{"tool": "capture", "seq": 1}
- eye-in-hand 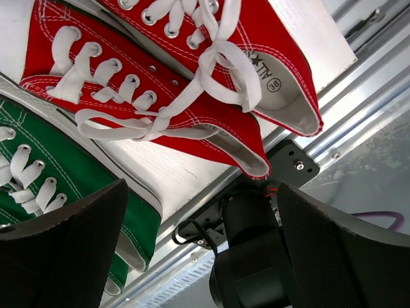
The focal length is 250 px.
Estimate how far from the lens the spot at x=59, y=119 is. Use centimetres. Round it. 22
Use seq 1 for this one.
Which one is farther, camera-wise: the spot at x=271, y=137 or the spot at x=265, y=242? spot at x=271, y=137
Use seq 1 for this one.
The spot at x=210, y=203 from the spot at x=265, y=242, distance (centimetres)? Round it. 12
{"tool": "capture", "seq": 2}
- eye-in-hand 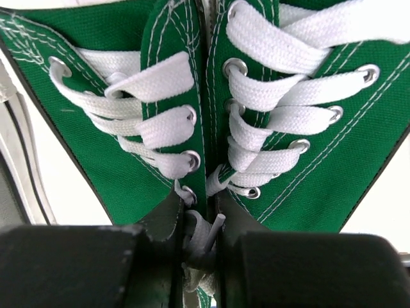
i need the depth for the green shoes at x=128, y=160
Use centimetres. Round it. 13
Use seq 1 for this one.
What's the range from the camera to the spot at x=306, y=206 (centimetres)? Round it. 10
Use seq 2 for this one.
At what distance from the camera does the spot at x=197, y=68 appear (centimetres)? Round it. 9
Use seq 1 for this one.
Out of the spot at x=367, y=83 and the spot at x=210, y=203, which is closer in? spot at x=367, y=83
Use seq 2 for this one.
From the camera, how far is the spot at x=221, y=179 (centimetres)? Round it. 11
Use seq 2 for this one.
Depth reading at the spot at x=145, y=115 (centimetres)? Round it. 9
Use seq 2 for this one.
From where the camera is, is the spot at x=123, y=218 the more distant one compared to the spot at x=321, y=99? yes
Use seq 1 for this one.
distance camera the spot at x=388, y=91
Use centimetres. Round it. 26
